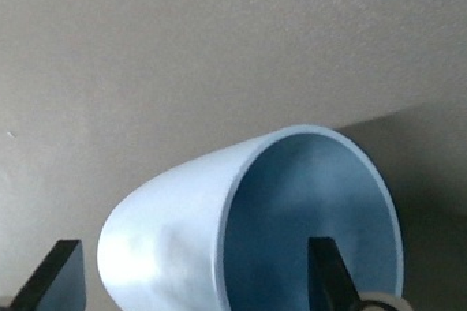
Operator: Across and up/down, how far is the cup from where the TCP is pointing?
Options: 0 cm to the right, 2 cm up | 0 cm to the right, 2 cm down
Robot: 0 cm to the right, 2 cm up
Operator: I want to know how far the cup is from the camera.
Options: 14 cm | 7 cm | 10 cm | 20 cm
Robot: 14 cm
